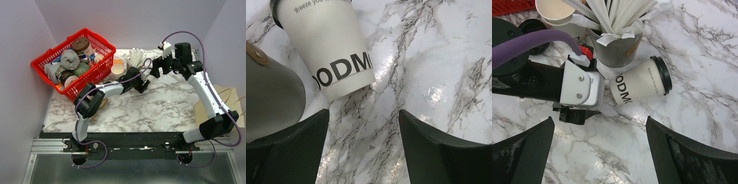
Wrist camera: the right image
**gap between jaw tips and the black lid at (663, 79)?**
Roughly 0.215 m.

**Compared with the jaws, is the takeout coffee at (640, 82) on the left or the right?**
Right.

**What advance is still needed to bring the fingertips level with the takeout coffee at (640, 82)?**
Roughly 0.162 m.

